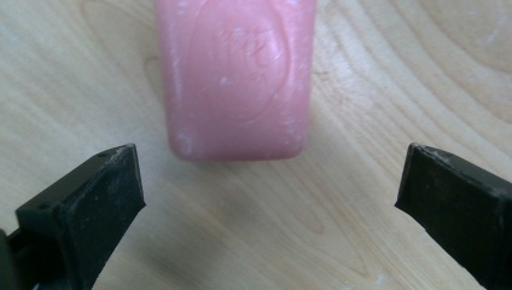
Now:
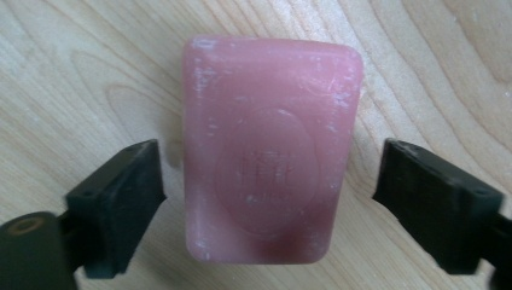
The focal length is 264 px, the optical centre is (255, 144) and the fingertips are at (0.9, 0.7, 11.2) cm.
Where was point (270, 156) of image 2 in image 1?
[239, 34]
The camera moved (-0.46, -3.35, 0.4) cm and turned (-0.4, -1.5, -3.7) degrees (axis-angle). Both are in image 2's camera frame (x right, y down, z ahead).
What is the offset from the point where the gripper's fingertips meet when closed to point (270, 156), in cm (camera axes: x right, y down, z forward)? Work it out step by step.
Same point in image 1: (239, 34)
Lens distortion: small
Corrected for the turn = (239, 34) rotated by (0.4, 1.5, 3.7) degrees = (253, 31)
Parallax in y = 31 - 156 = -125 px
Pixels from centre = 31 - 144 = -113 px
Depth = (focal length * move down - pixels from centre * move ahead) / parallax = (264 * (-3.35) - (-113) * 0.4) / (-125) = (-884.4 - (-45.2)) / (-125) = -839.2 / (-125) = 6.7 cm
Right of the camera = (x - centre x) * depth / focal length = (270 - 255) * 6.7 / 264 = 0.4 cm
Down from the camera = (y - centre y) * depth / focal length = (156 - 144) * 6.7 / 264 = 0.3 cm
From the fingertips = (right, down, depth) - fingertips = (0.4, 0.3, 6.7) - (0.9, 0.7, 11.2) = (-0.5, -0.4, -4.5) cm
Would closing now pinch that exact spot? maybe
